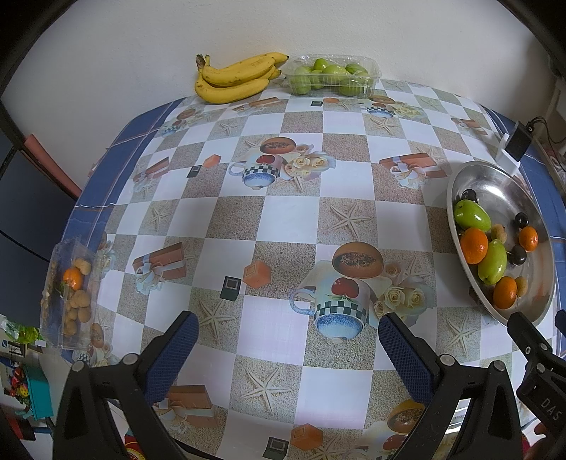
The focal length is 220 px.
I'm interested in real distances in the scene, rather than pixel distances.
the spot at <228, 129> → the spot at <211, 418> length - 42.6 centimeters.
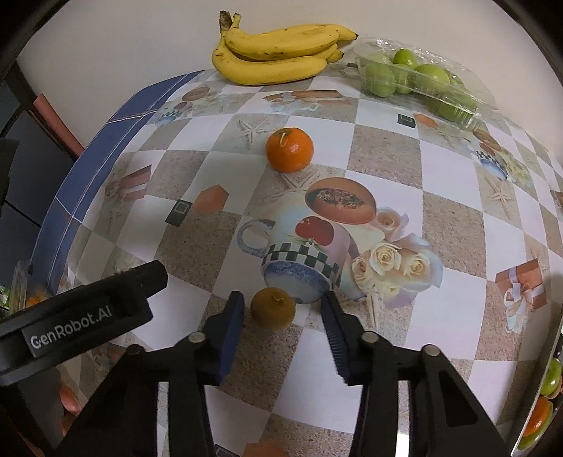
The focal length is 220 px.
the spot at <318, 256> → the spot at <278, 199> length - 5.4 centimeters.
